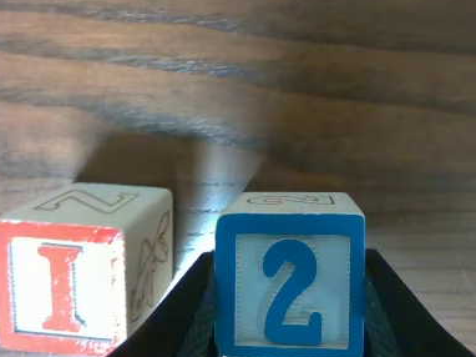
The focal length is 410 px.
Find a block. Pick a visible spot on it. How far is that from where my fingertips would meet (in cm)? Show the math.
Where the fingertips would meet: at (282, 284), depth ≈ 9.5 cm
Block: at (290, 245), depth ≈ 8.0 cm
Forward = object depth - fingertip depth = 8.0 - 9.5 = -1.5 cm
Right of the fingertips ≈ 0.2 cm
Down from the fingertips ≈ -1.3 cm
Total distance = √(forward² + right² + down²) = √((-1.5)² + 0.2² + (-1.3)²) = 2.0 cm
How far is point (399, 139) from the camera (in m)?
0.106
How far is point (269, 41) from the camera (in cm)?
10.5
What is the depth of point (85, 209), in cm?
9.2
